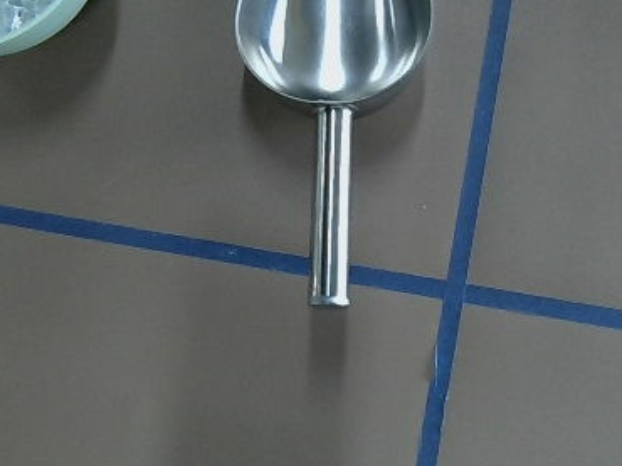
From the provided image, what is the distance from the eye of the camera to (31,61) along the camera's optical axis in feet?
1.435

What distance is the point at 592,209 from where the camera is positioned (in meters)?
0.394

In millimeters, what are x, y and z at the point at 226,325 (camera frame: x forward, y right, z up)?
(410, -44, -48)

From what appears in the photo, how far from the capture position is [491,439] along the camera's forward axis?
1.272 feet

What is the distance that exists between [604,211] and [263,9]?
0.202 metres

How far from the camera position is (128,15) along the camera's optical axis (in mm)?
433

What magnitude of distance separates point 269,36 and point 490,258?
15.9 cm

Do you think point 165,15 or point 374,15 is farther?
point 165,15

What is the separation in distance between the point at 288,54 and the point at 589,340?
0.688ft

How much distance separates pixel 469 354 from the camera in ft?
1.290

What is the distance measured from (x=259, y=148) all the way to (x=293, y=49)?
2.23 inches

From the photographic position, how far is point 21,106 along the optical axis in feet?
1.428

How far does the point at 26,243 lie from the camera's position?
0.427 m

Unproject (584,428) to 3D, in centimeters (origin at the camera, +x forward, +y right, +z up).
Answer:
(38.3, 13.6, -9.7)

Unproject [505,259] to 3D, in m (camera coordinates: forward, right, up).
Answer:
(0.396, 0.100, -0.014)

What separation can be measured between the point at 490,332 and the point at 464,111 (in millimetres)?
116

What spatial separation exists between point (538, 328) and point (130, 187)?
22.7 centimetres

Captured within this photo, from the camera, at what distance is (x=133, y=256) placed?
41.9cm

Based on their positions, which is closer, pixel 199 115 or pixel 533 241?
pixel 533 241

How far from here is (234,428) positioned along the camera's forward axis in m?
0.404

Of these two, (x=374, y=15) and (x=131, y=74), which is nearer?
(x=374, y=15)
